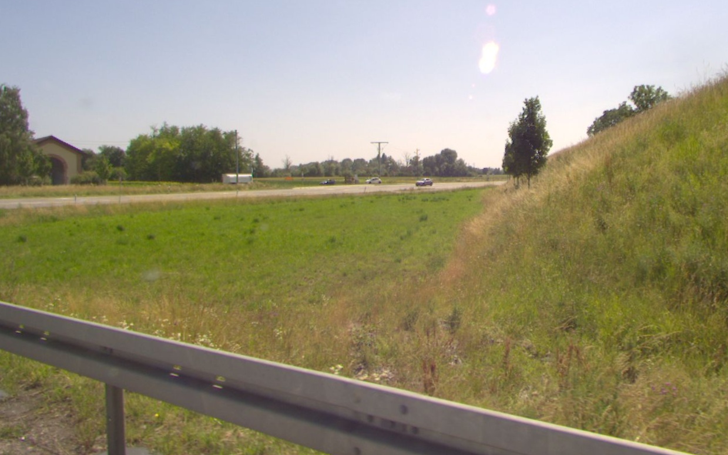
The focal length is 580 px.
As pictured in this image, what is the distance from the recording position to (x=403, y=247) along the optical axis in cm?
2875

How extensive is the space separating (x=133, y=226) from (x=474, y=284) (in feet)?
105

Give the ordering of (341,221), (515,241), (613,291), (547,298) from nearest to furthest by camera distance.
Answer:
(613,291), (547,298), (515,241), (341,221)

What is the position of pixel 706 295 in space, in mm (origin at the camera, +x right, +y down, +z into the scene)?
(5583, 1090, 8847)

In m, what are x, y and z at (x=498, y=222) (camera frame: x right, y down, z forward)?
(5.43, -0.17, 22.78)

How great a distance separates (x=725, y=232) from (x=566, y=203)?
7.91 m

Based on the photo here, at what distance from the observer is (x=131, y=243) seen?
3174cm

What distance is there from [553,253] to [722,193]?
447 cm

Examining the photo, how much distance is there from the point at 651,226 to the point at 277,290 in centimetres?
1167

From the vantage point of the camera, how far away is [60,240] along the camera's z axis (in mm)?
34405

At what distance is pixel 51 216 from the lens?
47.5 metres

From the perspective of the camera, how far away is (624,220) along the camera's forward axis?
509 inches

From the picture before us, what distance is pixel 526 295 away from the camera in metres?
12.7

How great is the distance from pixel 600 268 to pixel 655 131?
7.90 metres

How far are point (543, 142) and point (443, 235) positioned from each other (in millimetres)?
7821

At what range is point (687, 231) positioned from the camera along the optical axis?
1058 cm

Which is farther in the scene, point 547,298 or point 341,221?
point 341,221

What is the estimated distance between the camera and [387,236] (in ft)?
114

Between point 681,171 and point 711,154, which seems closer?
point 711,154

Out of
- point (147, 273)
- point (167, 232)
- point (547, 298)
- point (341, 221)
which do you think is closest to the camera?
point (547, 298)

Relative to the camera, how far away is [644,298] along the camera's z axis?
942 cm

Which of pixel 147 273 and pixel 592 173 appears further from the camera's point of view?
pixel 147 273

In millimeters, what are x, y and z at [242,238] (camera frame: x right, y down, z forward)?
(-6674, 530, 33619)
